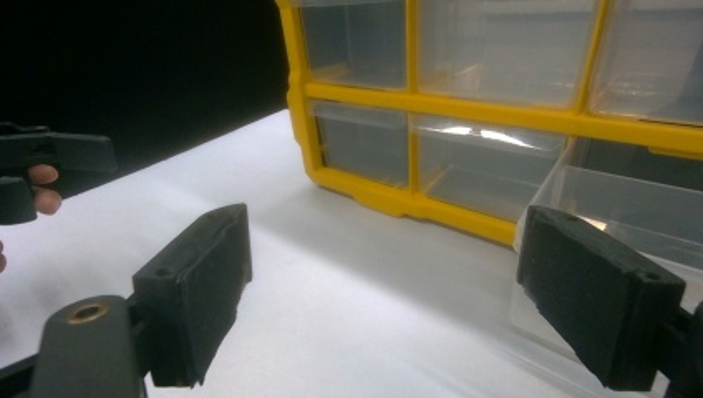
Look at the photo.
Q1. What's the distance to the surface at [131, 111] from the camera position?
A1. In camera coordinates, the surface at [131, 111] has a depth of 0.500m.

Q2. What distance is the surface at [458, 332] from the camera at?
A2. The depth of the surface at [458, 332] is 0.238m.

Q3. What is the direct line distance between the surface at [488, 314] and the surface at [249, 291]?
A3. In the real scene, the surface at [488, 314] and the surface at [249, 291] are separated by 0.181m, point to point.

